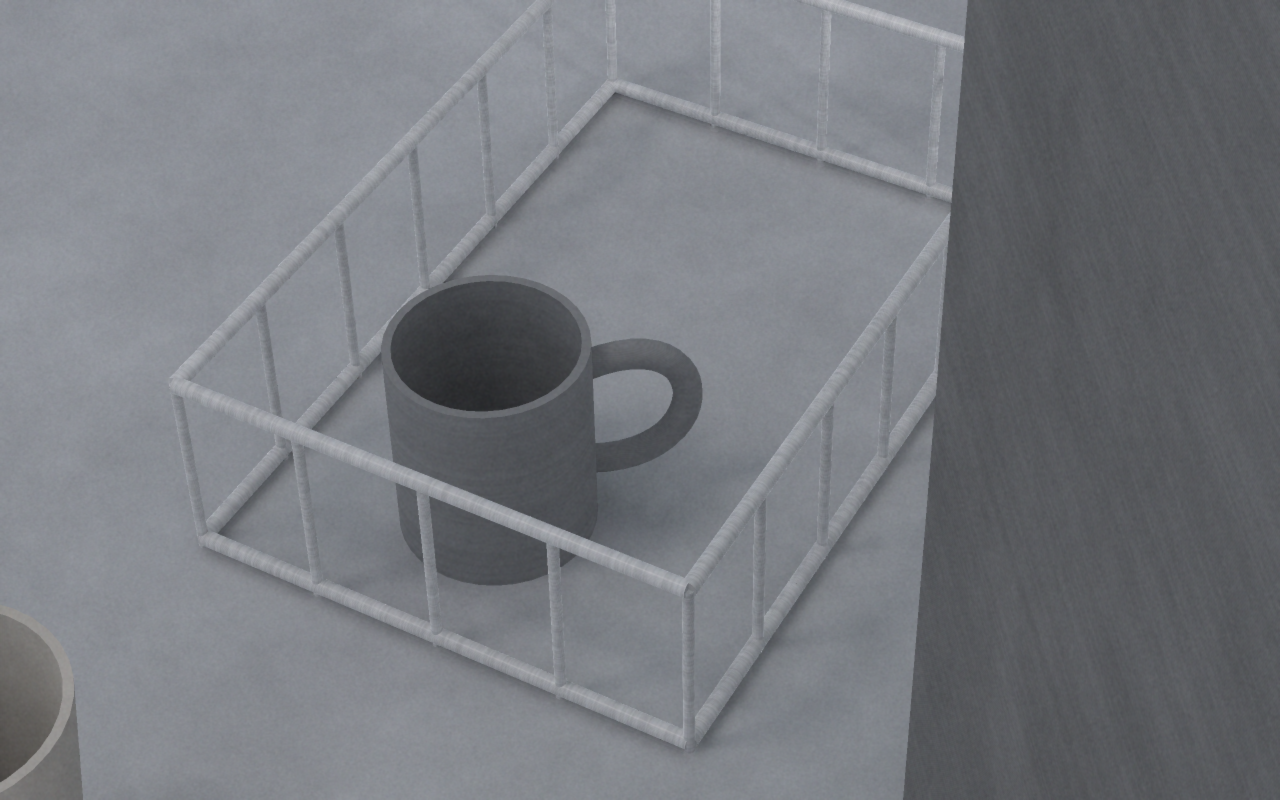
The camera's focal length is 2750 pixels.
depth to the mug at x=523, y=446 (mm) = 860
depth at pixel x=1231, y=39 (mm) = 423
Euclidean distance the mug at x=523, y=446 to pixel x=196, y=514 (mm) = 120
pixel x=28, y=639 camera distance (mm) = 755
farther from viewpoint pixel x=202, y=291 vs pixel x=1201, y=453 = pixel x=202, y=291
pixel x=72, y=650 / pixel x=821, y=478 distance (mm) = 247
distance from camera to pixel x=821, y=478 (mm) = 882
